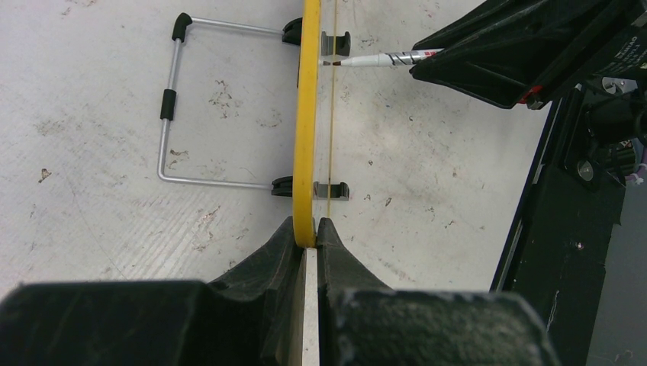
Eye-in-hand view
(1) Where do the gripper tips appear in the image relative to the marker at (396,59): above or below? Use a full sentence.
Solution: The gripper tips appear below the marker at (396,59) in the image.
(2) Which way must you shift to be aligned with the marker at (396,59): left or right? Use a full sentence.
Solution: Relative to the end effector, the marker at (396,59) falls on the right.
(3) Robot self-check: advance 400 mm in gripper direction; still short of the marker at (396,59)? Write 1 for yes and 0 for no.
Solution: 0
